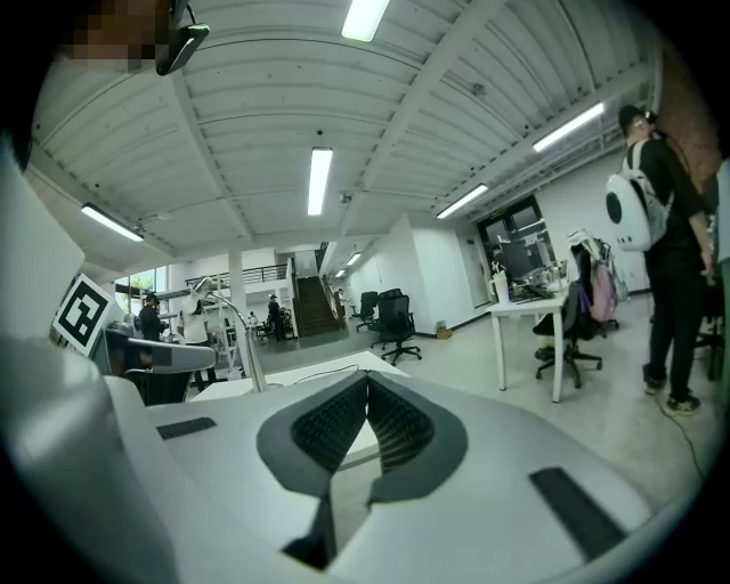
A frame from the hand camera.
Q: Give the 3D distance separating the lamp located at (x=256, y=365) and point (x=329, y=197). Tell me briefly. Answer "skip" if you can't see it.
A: About 2.91 metres, straight-line.
